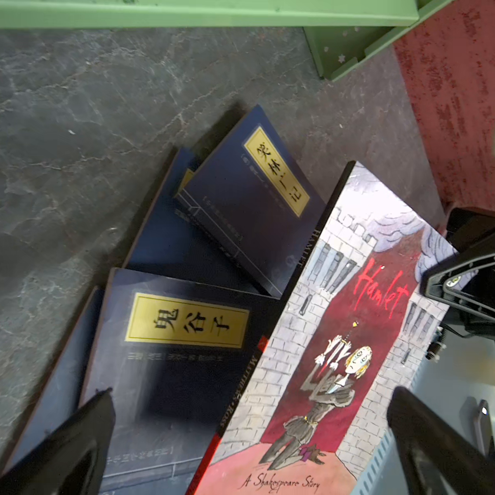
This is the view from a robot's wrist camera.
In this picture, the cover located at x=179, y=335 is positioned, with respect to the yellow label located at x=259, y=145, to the left.
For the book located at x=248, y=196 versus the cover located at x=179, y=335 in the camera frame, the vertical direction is up.
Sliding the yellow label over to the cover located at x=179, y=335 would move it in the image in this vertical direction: down.
